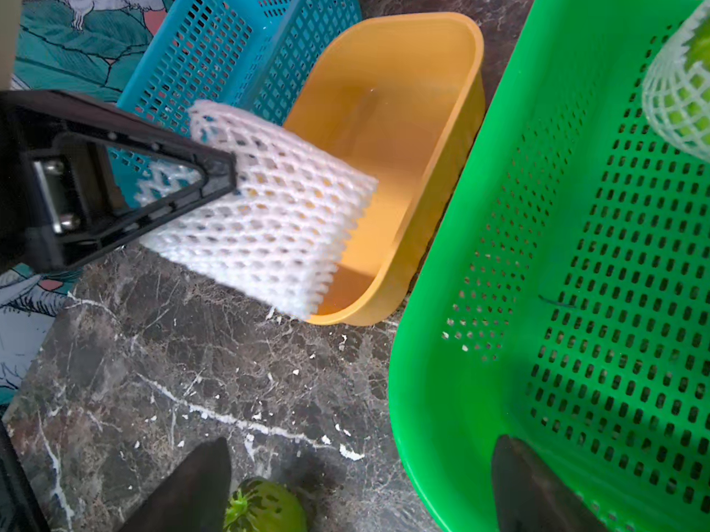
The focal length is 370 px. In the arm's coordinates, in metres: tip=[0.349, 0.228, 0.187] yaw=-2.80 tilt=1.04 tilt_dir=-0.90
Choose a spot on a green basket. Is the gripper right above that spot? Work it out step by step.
Green basket: pixel (617, 319)
Going straight down, the gripper lands at: (444, 462)
Gap right in the picture ≈ 0.086 m
Gap up in the picture ≈ 0.070 m
Picture right, in the arm's axes = (cos(yaw), sin(yaw)) = (cos(-2.80), sin(-2.80)) = (-0.942, -0.335)
Picture up, in the arm's axes = (-sin(yaw), cos(yaw)) = (0.335, -0.942)
Move = gap right · picture right + gap up · picture up = 0.086 · (-0.942, -0.335) + 0.070 · (0.335, -0.942) = (-0.058, -0.095) m
New position = tip + move = (0.349, 0.228) + (-0.058, -0.095) = (0.291, 0.133) m
Length of the move = √((-0.058)² + (-0.095)²) = 0.111 m
Lined up (within 0.02 m)? 0.111 ≥ 0.02, so no
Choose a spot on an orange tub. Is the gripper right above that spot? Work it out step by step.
Orange tub: pixel (390, 104)
Going straight down, the gripper lands at: (444, 462)
Gap right in the picture ≈ -0.044 m
Gap up in the picture ≈ 0.289 m
Picture right, in the arm's axes = (cos(yaw), sin(yaw)) = (cos(-2.80), sin(-2.80)) = (-0.942, -0.335)
Picture up, in the arm's axes = (-sin(yaw), cos(yaw)) = (0.335, -0.942)
Move = gap right · picture right + gap up · picture up = -0.044 · (-0.942, -0.335) + 0.289 · (0.335, -0.942) = (0.138, -0.257) m
New position = tip + move = (0.349, 0.228) + (0.138, -0.257) = (0.487, -0.029) m
Length of the move = √(0.138² + (-0.257)²) = 0.292 m
Lined up (within 0.02 m)? 0.292 ≥ 0.02, so no
